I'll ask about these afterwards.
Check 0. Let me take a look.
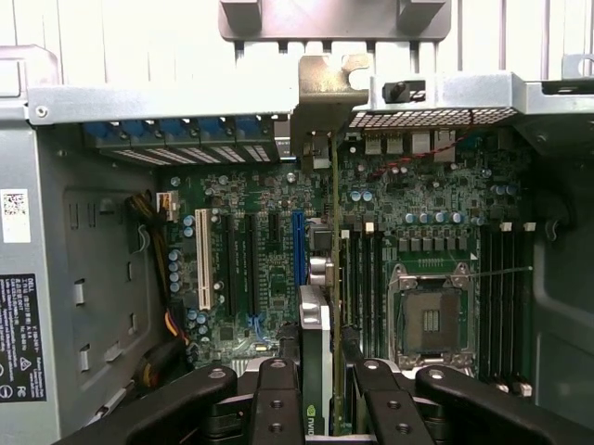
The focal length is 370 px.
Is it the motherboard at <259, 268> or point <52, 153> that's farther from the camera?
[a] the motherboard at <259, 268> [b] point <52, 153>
[a]
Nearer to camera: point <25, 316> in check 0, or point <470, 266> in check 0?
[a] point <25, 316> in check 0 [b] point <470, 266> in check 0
[a]
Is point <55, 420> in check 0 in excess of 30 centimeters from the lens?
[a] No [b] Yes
[a]
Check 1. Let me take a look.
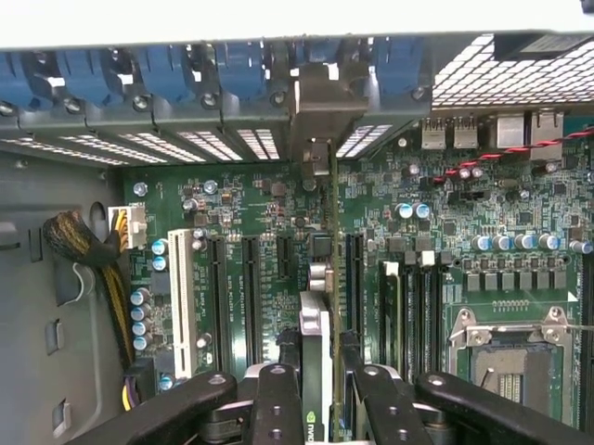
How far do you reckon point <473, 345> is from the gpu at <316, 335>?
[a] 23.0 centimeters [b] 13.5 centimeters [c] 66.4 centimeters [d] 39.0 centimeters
[b]
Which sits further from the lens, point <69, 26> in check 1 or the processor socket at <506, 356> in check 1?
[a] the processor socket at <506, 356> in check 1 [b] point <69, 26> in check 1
[a]
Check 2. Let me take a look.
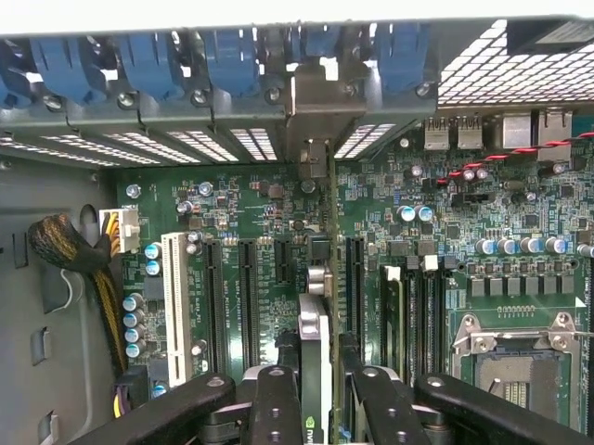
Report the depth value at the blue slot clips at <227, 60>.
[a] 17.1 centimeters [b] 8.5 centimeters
[b]
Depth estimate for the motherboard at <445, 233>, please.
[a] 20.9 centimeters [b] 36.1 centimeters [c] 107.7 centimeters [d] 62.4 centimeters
[a]
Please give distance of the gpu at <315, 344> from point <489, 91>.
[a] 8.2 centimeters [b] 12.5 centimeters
[b]
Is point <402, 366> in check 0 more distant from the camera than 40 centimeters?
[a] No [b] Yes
[a]
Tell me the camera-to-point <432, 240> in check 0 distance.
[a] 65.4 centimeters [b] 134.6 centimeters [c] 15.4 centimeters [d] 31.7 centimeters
[d]
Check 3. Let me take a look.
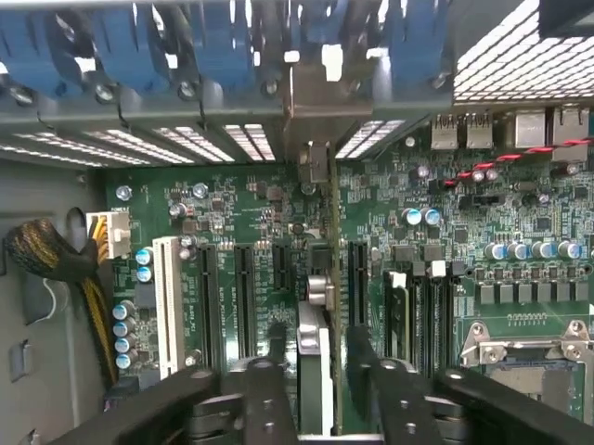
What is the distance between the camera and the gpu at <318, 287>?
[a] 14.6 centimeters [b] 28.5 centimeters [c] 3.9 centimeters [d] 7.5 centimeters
[a]
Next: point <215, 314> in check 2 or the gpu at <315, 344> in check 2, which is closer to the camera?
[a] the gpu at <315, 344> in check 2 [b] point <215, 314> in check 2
[a]
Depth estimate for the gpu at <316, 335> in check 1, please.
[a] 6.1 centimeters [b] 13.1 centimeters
[b]
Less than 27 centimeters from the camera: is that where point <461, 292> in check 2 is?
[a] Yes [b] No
[a]
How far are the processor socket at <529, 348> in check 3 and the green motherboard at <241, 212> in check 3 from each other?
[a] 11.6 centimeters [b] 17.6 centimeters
[b]
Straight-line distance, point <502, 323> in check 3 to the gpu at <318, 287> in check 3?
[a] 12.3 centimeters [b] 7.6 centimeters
[a]
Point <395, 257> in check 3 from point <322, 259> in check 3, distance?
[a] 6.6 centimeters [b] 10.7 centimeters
[a]
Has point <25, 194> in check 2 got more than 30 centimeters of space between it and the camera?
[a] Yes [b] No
[b]
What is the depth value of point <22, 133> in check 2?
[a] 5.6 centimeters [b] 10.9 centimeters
[b]
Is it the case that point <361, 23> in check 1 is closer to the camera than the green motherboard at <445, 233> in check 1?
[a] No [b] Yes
[b]
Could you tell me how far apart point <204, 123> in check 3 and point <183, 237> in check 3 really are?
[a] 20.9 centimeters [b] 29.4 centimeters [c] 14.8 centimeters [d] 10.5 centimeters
[d]
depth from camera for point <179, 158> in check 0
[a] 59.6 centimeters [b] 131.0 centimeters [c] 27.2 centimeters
[c]
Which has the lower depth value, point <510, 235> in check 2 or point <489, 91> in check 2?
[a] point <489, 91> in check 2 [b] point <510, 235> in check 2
[a]
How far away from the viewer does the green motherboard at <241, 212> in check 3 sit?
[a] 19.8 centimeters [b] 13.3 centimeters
[a]
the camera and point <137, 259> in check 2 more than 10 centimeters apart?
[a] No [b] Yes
[b]
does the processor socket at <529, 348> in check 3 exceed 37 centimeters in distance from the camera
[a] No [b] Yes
[a]
